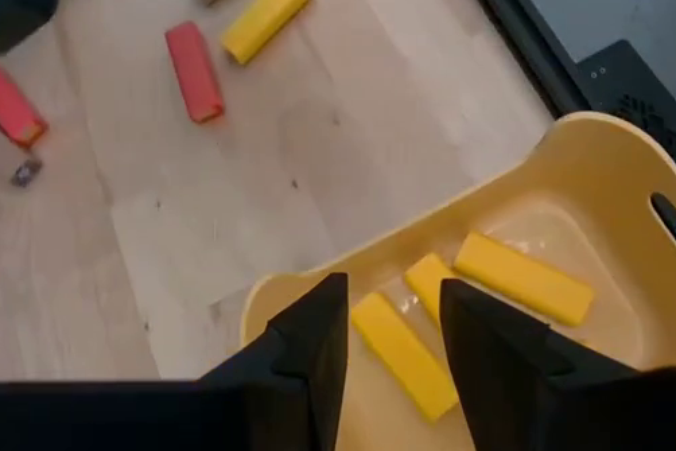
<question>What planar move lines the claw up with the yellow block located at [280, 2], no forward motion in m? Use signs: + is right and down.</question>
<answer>-0.063, -0.090</answer>
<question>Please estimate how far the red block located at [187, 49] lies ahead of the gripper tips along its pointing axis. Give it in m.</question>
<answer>0.242</answer>
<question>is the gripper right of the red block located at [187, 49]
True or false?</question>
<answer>true</answer>
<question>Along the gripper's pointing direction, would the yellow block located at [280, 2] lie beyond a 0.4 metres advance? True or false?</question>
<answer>false</answer>
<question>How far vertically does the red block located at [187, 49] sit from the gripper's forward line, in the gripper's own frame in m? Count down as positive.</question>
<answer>-0.058</answer>
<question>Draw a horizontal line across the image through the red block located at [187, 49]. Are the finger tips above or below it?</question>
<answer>below</answer>
